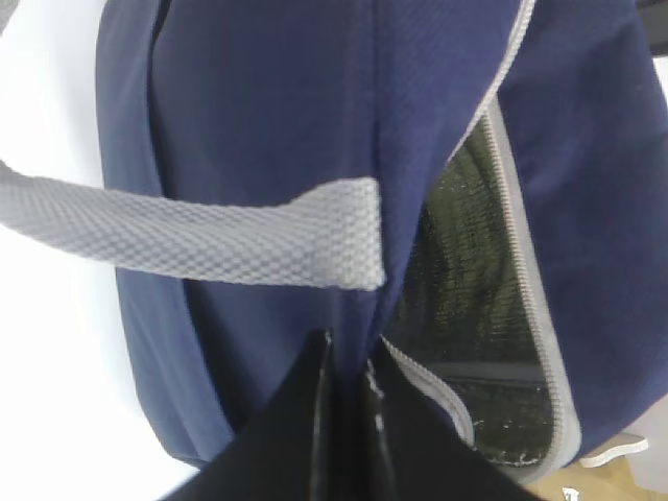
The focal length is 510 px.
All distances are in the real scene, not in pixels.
distance the spot at (16, 445) to the spot at (407, 471)	239 mm
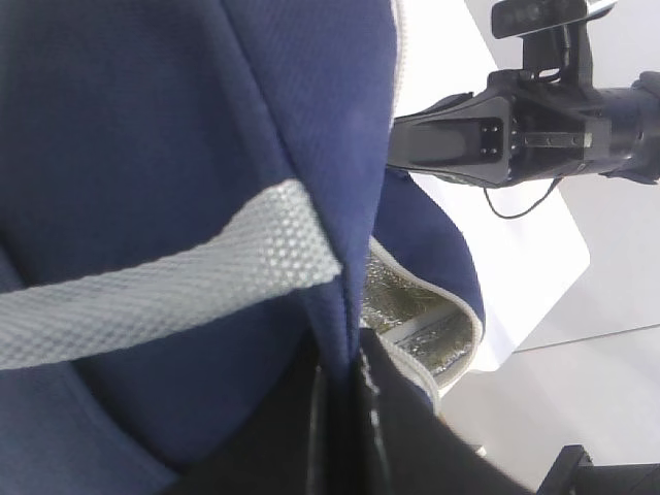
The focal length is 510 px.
distance the spot at (603, 398) to the spot at (489, 327)	739 mm
